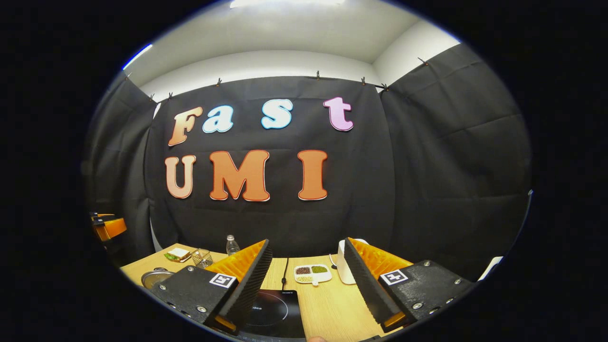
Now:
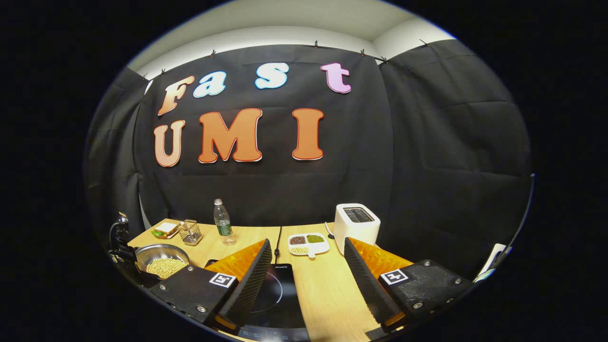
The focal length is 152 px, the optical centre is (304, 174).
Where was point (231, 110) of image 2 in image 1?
[240, 150]
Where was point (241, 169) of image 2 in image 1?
[250, 207]
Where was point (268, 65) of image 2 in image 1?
[273, 102]
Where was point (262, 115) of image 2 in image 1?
[269, 157]
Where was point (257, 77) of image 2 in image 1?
[263, 115]
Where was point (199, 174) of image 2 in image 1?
[210, 208]
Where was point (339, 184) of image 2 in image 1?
[342, 221]
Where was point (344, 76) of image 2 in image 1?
[346, 111]
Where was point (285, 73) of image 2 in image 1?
[289, 111]
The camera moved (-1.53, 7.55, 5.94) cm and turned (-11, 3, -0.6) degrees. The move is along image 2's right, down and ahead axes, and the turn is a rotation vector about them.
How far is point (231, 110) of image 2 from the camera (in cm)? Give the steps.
Same point in image 1: (240, 150)
Lens distortion: too large to triangulate
Depth ≈ 65.3 cm
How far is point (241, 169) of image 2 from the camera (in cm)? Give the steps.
Same point in image 1: (250, 207)
Lens distortion: too large to triangulate
Depth ≈ 69.9 cm
